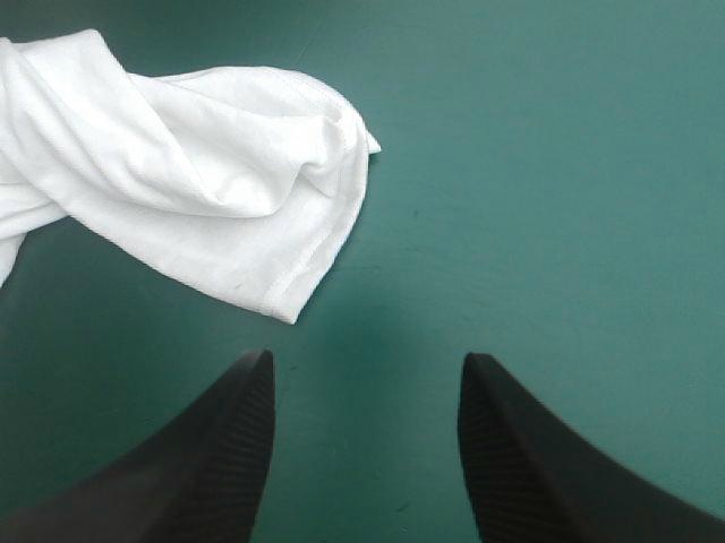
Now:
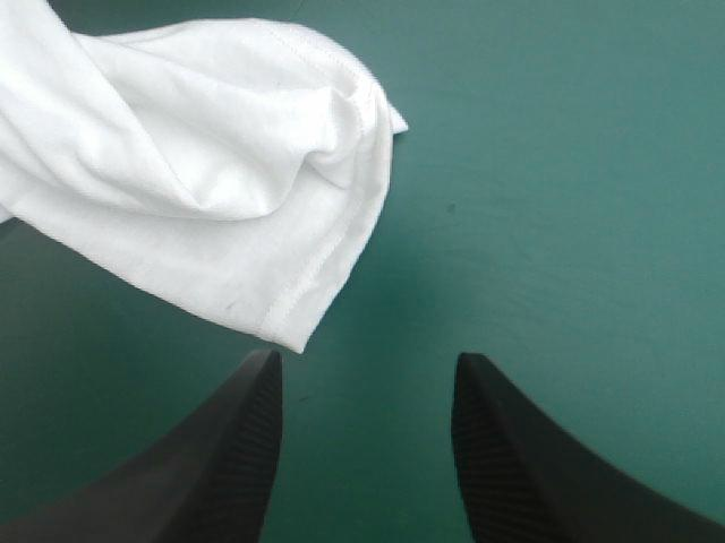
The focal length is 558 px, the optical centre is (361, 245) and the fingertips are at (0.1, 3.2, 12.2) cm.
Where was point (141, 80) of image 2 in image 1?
[177, 108]
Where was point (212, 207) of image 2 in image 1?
[228, 204]
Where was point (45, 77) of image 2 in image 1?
[105, 104]
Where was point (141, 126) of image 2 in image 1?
[176, 141]
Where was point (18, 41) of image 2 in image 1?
[84, 77]
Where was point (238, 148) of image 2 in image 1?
[250, 161]
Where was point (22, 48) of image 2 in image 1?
[87, 82]
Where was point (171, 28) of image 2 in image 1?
[202, 72]
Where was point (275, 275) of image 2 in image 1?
[274, 263]
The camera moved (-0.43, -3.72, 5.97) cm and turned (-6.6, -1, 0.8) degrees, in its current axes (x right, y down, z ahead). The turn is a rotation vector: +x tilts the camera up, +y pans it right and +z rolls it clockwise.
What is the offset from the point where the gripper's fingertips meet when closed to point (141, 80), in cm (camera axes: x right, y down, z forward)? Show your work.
Same point in image 1: (177, 108)
Lens distortion: small
Corrected for the turn = (177, 108) rotated by (6.6, 1, -0.8) degrees = (179, 41)
Shift in y = 41 − 80 = -39 px
Pixels from centre = 41 − 245 = -204 px
Depth = (focal length × move down − pixels from centre × move ahead) ÷ shift = (558 × (-3.72) − (-204) × 5.97) ÷ (-39) = (-2075.76 − (-1217.88)) ÷ (-39) = -857.88 ÷ (-39) = 22.0 cm
Right of the camera = (x − centre x) × depth ÷ focal length = (141 − 361) × 22.0 ÷ 558 = -8.7 cm
Down from the camera = (y − centre y) × depth ÷ focal length = (80 − 245) × 22.0 ÷ 558 = -6.5 cm
Offset = (right, down, depth) − fingertips = (-8.7, -6.5, 22.0) − (0.1, 3.2, 12.2) = (-8.8, -9.7, 9.8) cm
Between the fingers? no
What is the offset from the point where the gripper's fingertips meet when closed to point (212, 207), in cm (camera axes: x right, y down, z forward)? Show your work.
Same point in image 1: (228, 204)
Lens distortion: small
Corrected for the turn = (228, 204) rotated by (6.6, 1, -0.8) degrees = (235, 141)
Shift in y = 141 − 207 = -66 px
Pixels from centre = 141 − 245 = -104 px
Depth = (focal length × move down − pixels from centre × move ahead) ÷ shift = (558 × (-3.72) − (-104) × 5.97) ÷ (-66) = (-2075.76 − (-620.88)) ÷ (-66) = -1454.88 ÷ (-66) = 22.0 cm
Right of the camera = (x − centre x) × depth ÷ focal length = (212 − 361) × 22.0 ÷ 558 = -5.9 cm
Down from the camera = (y − centre y) × depth ÷ focal length = (207 − 245) × 22.0 ÷ 558 = -1.5 cm
Offset = (right, down, depth) − fingertips = (-5.9, -1.5, 22.0) − (0.1, 3.2, 12.2) = (-6.0, -4.7, 9.8) cm
Between the fingers? no
